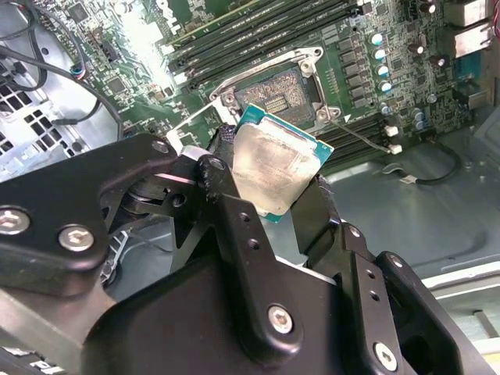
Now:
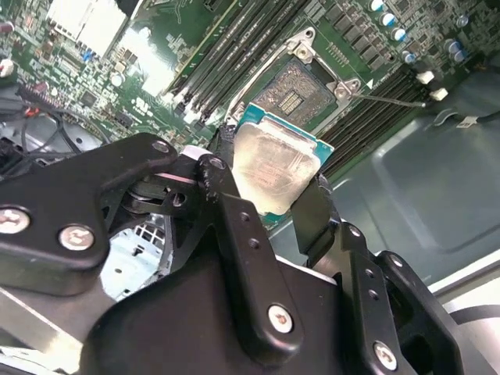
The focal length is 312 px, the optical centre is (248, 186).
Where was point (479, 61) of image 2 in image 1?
[431, 135]
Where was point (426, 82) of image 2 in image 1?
[390, 135]
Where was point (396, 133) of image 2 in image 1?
[349, 168]
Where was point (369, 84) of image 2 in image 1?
[346, 118]
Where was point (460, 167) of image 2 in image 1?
[393, 213]
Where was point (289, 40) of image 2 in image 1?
[299, 49]
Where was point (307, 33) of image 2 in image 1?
[316, 51]
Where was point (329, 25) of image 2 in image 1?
[336, 53]
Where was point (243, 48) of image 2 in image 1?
[257, 37]
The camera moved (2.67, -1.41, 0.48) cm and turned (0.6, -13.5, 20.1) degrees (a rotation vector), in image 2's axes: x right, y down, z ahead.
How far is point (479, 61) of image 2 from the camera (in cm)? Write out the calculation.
In image 1: (431, 135)
Lens distortion: small
Corrected for the turn = (431, 135) rotated by (-0.6, 13.5, -20.1) degrees = (509, 45)
Shift in x = 509 - 479 = 30 px
Pixels from centre = 509 - 248 = 261 px
Depth = (focal length · move right - pixels from centre · move ahead) / shift = (312 · 2.67 - 261 · 0.48) / 30 = (833.04 - 125.28) / 30 = 707.76 / 30 = 23.6 cm
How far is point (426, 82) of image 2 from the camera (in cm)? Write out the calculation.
In image 1: (390, 135)
Lens distortion: small
Corrected for the turn = (390, 135) rotated by (-0.6, 13.5, -20.1) degrees = (458, 65)
Shift in x = 458 - 426 = 32 px
Pixels from centre = 458 - 248 = 210 px
Depth = (focal length · move right - pixels from centre · move ahead) / shift = (312 · 2.67 - 210 · 0.48) / 32 = (833.04 - 100.8) / 32 = 732.24 / 32 = 22.9 cm
